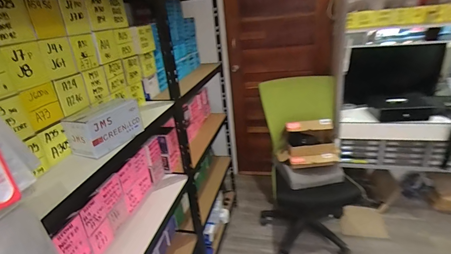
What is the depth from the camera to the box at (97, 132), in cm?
74.1
